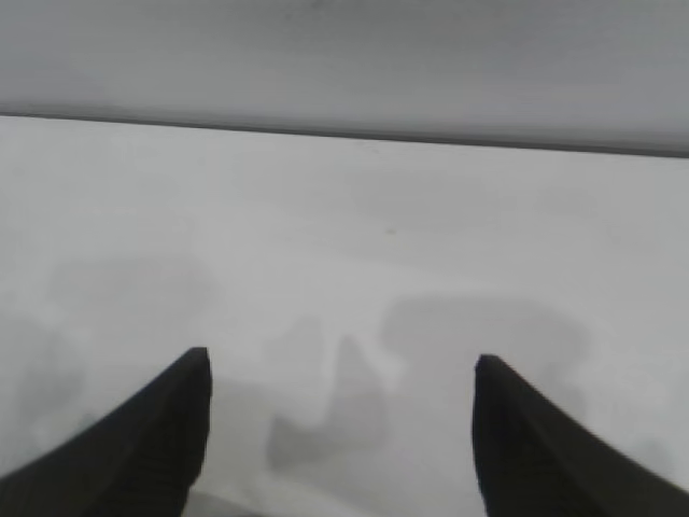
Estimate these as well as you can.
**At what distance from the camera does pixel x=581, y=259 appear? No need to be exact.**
roughly 12 in

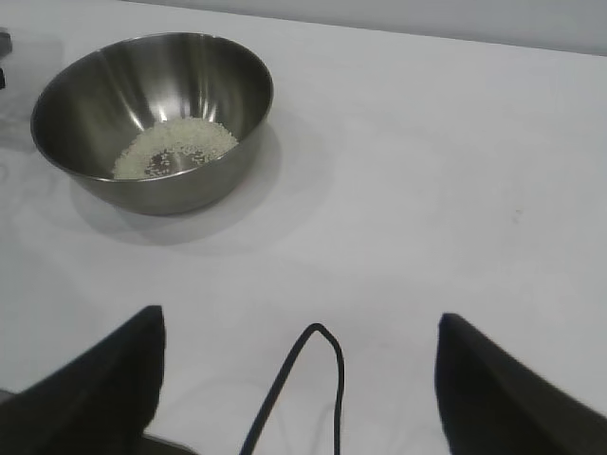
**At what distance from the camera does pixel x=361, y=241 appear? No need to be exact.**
roughly 18 in

